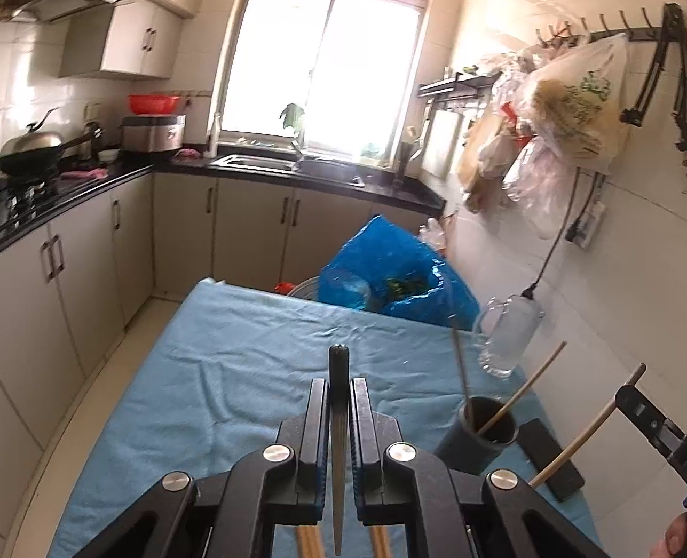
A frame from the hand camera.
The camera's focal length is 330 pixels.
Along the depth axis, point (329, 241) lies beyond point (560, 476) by 48.6 in.
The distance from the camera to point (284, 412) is 16.3 in.
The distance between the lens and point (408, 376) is 21.3 in.
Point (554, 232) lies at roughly 27.3 in from the camera.
